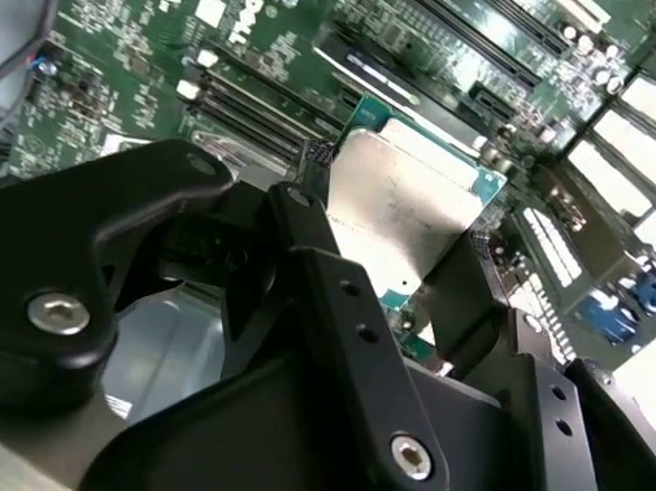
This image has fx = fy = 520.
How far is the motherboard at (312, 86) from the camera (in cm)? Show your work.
Real size: about 33.5 cm
Edge pixels: (33, 86), (622, 86)
Size in pixels = 622 - 33 = 589 px
Distance = focal length * real size / size in pixels = 520 * 33.5 / 589 = 29.6 cm
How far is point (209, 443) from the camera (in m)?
0.064
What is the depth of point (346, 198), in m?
0.149
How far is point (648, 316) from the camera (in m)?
0.227
